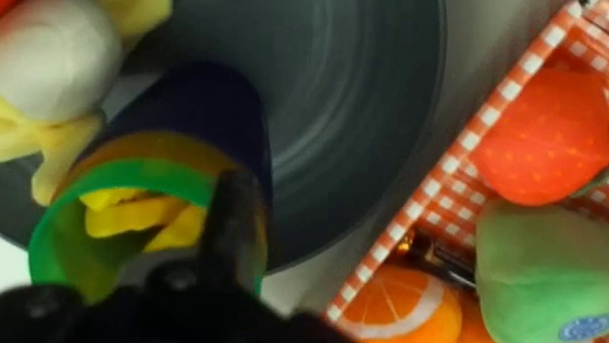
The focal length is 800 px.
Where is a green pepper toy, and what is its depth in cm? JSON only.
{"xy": [563, 272], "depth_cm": 31.9}
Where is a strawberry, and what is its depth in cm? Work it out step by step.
Pixel: (550, 138)
Endpoints: (504, 198), (603, 84)
Size in pixels = √((603 - 504)² + (198 - 84)²) = 151 px
Real size ≈ 6.0 cm
Distance from the camera = focal length · real size / size in pixels = 800 · 6.0 / 151 = 31.8 cm
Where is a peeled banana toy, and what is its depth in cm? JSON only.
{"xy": [47, 54], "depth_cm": 28.7}
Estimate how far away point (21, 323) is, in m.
0.10
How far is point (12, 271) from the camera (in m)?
0.43
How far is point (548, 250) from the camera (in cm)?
32.4
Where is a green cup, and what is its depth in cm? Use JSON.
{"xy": [53, 246], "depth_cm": 27.7}
